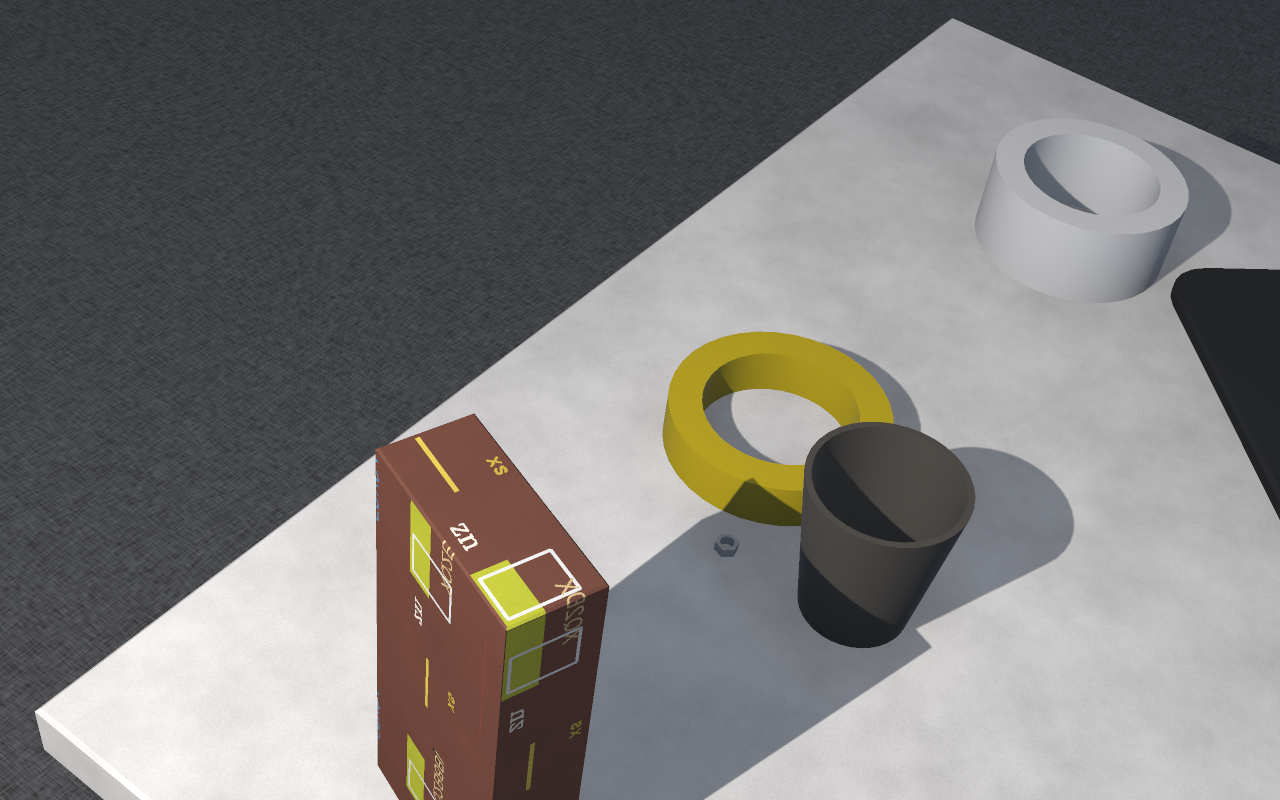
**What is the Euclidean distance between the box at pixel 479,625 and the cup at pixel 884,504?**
27.9 centimetres

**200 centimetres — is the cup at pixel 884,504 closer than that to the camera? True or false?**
True

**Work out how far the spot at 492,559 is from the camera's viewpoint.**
49.5 centimetres

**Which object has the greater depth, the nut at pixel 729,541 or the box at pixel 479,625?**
The nut

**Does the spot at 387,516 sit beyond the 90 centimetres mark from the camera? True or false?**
False

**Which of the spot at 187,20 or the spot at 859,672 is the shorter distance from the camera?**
The spot at 859,672

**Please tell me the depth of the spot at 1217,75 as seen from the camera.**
275.8 centimetres

